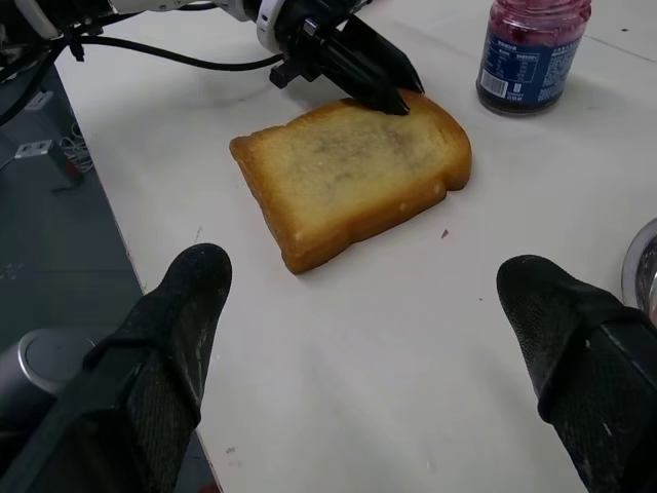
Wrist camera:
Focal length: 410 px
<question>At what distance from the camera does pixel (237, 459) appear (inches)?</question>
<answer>7.0 in</answer>
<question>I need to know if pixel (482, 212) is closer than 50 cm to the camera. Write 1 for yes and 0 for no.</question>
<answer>1</answer>
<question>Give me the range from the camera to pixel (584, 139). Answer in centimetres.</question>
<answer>26.0 cm</answer>
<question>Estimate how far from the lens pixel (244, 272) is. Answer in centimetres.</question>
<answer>23.4 cm</answer>
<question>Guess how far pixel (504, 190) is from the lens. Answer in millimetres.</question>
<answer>243 mm</answer>
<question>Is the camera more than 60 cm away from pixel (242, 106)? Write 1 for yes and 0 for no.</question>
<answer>0</answer>
